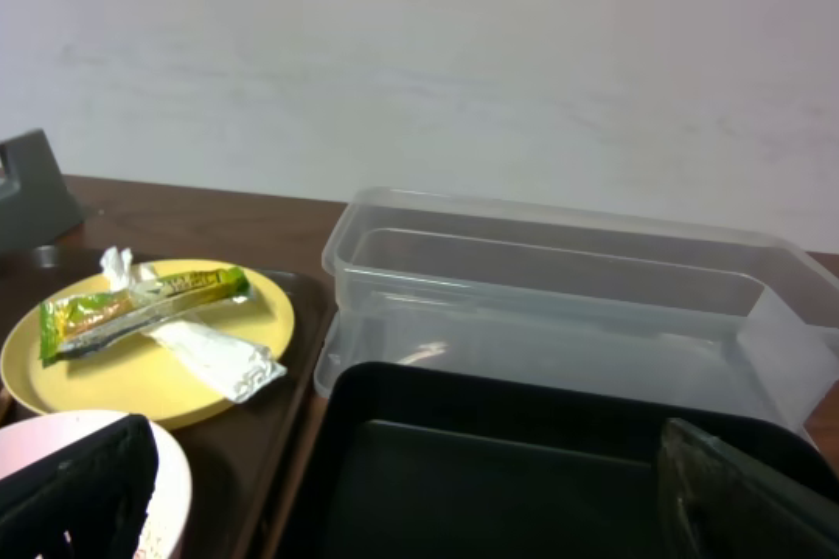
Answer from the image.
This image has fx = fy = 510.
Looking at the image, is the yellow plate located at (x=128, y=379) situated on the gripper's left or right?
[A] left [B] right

A

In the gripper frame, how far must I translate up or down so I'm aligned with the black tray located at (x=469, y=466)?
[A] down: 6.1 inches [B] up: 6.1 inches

A

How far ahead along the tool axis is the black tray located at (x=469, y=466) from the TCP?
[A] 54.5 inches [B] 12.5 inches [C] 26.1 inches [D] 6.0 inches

D

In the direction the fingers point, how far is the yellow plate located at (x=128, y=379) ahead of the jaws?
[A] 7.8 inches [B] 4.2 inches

A

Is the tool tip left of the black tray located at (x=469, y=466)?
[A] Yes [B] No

A

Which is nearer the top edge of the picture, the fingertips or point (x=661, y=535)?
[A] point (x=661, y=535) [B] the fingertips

B

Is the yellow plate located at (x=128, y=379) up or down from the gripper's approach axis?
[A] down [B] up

A

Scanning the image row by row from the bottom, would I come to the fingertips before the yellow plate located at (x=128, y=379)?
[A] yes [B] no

A

